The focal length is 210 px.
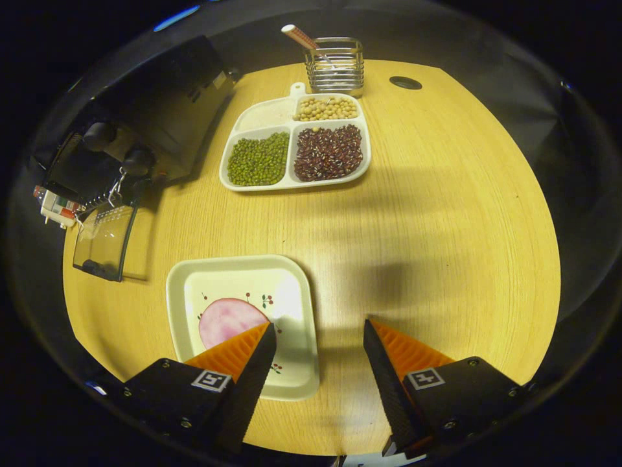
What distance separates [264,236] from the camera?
0.610 feet

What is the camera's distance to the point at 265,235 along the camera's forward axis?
0.186 meters

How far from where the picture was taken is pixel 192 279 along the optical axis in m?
0.189

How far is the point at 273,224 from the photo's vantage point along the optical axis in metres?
0.187

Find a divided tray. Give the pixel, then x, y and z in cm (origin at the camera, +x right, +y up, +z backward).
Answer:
(297,143), at (-1.5, 10.5, -19.2)

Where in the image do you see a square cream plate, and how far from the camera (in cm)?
(290, 370), 14.5 cm

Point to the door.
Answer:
(106,240)

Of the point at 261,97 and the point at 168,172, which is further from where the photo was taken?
the point at 261,97

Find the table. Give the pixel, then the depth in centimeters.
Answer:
(433, 215), 16.2 centimeters

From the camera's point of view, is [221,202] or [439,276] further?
[221,202]

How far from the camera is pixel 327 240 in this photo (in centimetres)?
17.4

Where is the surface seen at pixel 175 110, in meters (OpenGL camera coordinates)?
(-0.155, 0.159, -0.156)

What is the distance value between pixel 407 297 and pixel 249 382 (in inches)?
5.31

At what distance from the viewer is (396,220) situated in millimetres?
167

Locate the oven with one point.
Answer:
(161, 104)

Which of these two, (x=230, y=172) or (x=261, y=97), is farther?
(x=261, y=97)

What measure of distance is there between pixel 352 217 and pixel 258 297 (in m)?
0.114

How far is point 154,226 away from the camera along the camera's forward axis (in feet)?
0.733

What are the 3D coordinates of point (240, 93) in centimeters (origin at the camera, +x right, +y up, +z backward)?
(-12.7, 28.1, -27.1)

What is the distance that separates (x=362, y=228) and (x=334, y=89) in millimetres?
210

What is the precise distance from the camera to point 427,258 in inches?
6.03

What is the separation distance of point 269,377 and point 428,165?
11.06 inches

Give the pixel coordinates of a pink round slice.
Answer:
(228, 321)
